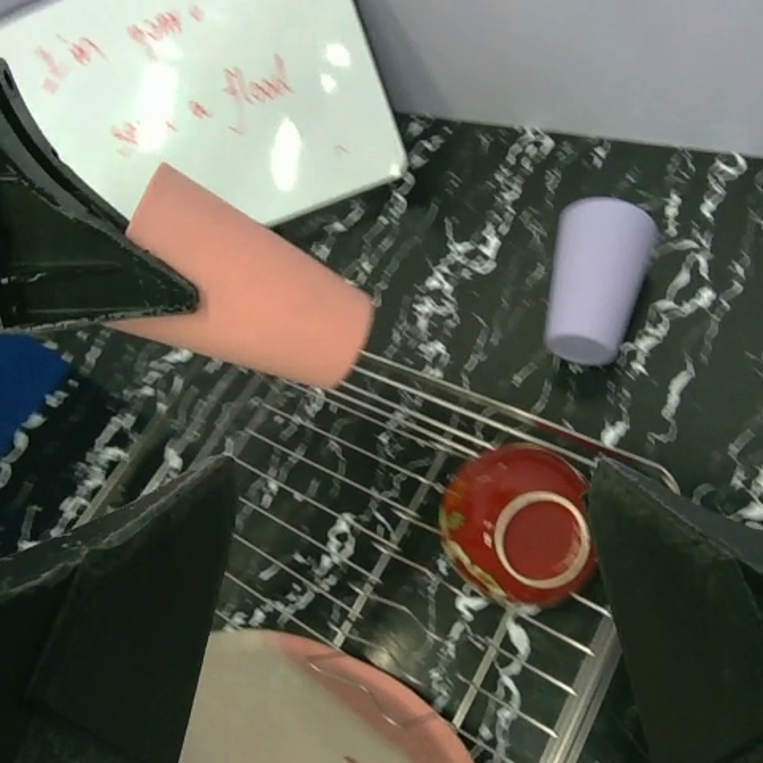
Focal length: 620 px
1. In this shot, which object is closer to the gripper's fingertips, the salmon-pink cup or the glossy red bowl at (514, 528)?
salmon-pink cup
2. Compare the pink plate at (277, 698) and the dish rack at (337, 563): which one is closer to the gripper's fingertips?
pink plate
